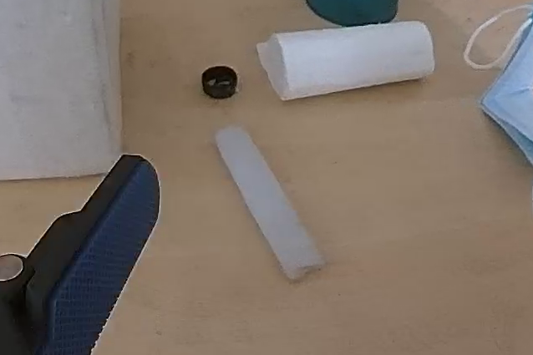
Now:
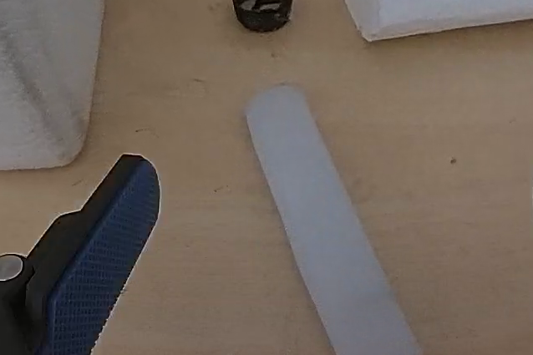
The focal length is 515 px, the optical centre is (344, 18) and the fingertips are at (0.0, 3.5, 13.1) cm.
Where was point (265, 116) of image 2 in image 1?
[226, 140]
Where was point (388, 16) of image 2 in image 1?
[295, 85]
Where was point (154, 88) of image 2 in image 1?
[156, 132]
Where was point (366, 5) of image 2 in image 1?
[281, 80]
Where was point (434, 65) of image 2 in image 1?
[326, 113]
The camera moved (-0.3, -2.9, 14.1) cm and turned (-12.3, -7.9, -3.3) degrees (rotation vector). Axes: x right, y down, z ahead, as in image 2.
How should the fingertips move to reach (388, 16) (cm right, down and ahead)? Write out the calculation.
In image 1: (295, 85)
Lens distortion: small
With the camera's turn undone = (295, 85) rotated by (12.3, 7.9, 3.3) degrees = (366, -27)
Parallax in y = -27 - 16 = -43 px
Pixels from centre = -27 - 18 = -45 px
Depth = (focal length · move down - pixels from centre · move ahead) / parallax = (515 · (-2.9) - (-45) · 14.1) / (-43) = (-1493.5 - (-634.5)) / (-43) = -859 / (-43) = 20.0 cm
Right of the camera = (x - centre x) · depth / focal length = (388 - 344) · 20.0 / 515 = 1.7 cm
Down from the camera = (y - centre y) · depth / focal length = (16 - 18) · 20.0 / 515 = -0.1 cm
From the fingertips = (right, down, depth) - fingertips = (1.7, -0.1, 20.0) - (0.0, 3.5, 13.1) = (1.7, -3.6, 6.9) cm
If I closed now, would that point be between the fingertips? no
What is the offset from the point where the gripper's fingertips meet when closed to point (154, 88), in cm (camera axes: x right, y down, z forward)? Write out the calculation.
In image 1: (156, 132)
Lens distortion: too large to triangulate
Estimated depth ≈ 18.4 cm
Right of the camera ≈ -7.2 cm
Down from the camera ≈ 2.7 cm
From the fingertips = (right, down, depth) - fingertips = (-7.2, 2.7, 18.4) - (0.0, 3.5, 13.1) = (-7.2, -0.8, 5.3) cm
If I closed now, would that point be between the fingertips? no
